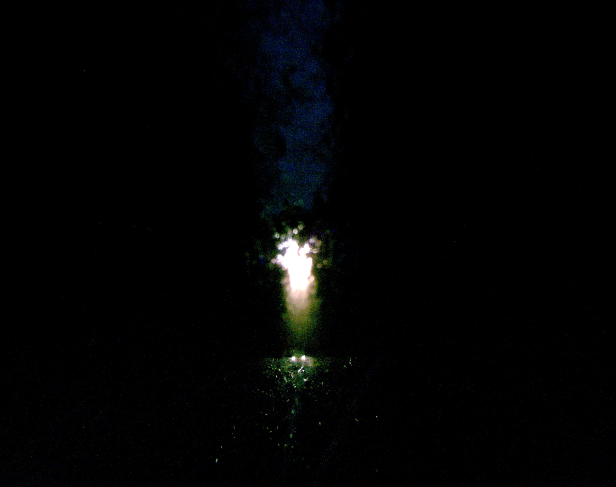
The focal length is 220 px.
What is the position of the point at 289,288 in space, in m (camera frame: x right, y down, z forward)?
(-0.75, 1.64, 8.29)

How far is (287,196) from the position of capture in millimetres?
17883

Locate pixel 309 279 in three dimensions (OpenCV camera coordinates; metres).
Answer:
(0.00, 1.57, 10.25)

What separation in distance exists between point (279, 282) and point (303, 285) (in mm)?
1385

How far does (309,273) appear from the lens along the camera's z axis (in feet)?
39.3

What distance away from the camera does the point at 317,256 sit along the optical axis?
1036 inches

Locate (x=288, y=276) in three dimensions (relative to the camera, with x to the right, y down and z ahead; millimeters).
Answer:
(-1095, 1618, 11556)

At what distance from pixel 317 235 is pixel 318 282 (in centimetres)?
6585

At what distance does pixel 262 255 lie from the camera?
16.8 metres

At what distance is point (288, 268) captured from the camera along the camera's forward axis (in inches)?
601

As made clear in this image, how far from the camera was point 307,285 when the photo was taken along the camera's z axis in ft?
28.7

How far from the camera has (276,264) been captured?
17772 millimetres

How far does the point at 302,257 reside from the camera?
26.9 meters

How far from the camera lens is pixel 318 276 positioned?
10.9 metres
